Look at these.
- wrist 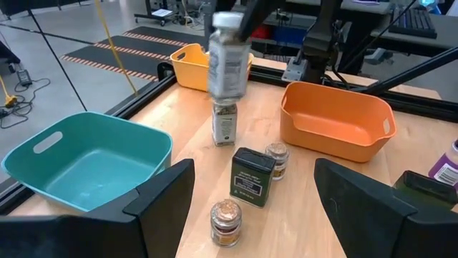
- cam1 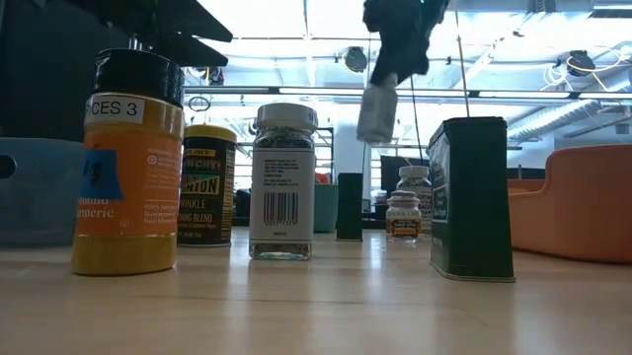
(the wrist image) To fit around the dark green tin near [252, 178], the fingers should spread 5.7 centimetres.
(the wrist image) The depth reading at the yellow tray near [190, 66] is 58.0 centimetres.
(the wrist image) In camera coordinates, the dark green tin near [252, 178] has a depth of 32.5 centimetres.
